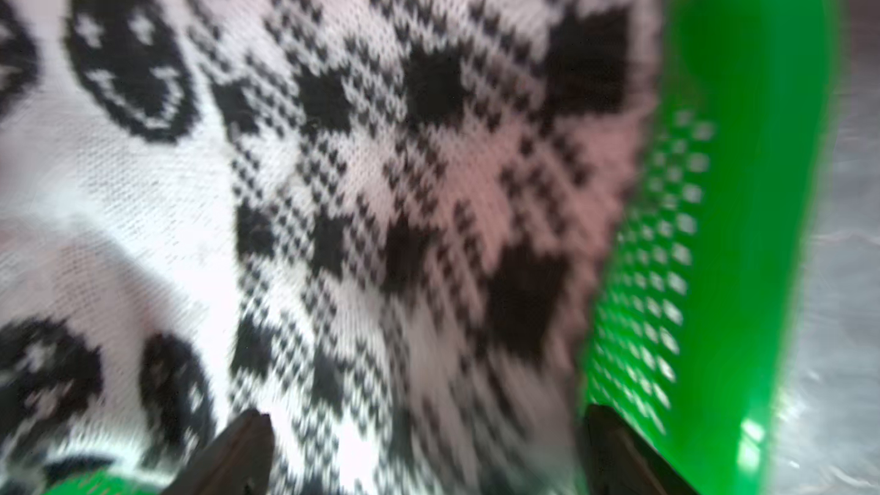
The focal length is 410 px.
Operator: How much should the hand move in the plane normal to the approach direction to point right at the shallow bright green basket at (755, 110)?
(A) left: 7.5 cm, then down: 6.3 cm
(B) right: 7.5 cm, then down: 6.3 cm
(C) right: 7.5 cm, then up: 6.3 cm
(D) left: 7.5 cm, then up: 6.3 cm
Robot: (C) right: 7.5 cm, then up: 6.3 cm
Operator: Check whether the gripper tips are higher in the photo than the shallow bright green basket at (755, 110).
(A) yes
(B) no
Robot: (B) no
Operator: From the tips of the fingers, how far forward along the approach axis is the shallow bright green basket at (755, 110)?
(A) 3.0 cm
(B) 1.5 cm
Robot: (A) 3.0 cm
